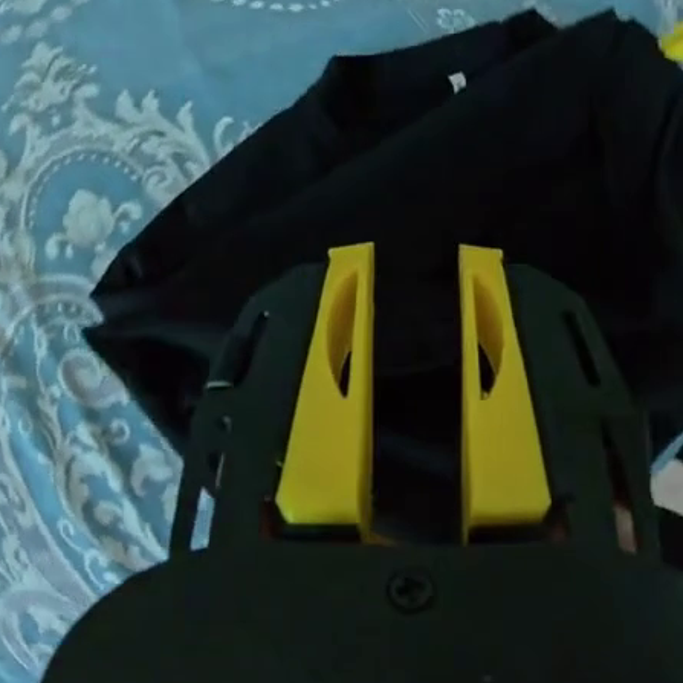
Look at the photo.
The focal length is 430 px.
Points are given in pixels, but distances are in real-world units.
Q1. Let me check the distance from pixel (200,150) to pixel (239,90). Tell me briefly.
A1. About 2 inches, straight-line.

Q2. Let me check the distance from pixel (419,84) to pixel (419,648). Tell me briefly.
A2. About 11 inches, straight-line.

Q3. Let me check the distance from pixel (262,615) to pixel (116,113). Tell me briefly.
A3. About 11 inches, straight-line.

Q4. Is pixel (116,113) in front of pixel (419,648), as seen from the camera?
A4. No

